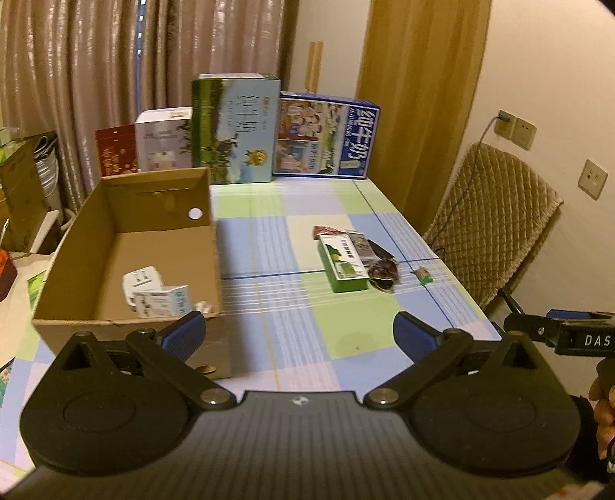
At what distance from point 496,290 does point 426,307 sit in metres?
0.532

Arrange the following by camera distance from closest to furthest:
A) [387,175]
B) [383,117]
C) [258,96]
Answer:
1. [258,96]
2. [383,117]
3. [387,175]

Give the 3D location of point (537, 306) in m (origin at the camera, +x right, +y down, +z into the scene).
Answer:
(0.798, 0.213, 0.700)

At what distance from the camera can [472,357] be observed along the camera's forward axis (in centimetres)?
7.6

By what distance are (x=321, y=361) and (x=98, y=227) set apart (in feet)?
1.389

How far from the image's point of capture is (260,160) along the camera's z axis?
2.295 feet

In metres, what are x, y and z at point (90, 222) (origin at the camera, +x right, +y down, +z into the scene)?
(-0.341, -0.034, 0.375)

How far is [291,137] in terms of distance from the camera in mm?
718

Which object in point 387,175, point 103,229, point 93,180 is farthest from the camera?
point 93,180

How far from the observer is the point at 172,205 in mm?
506

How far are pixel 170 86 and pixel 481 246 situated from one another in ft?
5.305

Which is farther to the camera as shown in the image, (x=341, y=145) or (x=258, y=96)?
(x=341, y=145)

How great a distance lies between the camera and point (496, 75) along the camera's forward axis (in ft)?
2.352

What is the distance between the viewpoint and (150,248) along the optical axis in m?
0.486

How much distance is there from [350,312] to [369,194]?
422 millimetres

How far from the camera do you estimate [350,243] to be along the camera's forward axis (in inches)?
20.66

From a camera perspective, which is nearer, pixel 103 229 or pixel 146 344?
pixel 146 344

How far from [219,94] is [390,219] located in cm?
49.6

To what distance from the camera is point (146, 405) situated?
0.166 feet

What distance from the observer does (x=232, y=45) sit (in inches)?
47.37

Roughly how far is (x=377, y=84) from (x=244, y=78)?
42.6 centimetres

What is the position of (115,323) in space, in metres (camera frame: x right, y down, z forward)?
(-0.167, 0.072, 0.213)

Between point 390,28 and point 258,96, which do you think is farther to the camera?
point 390,28
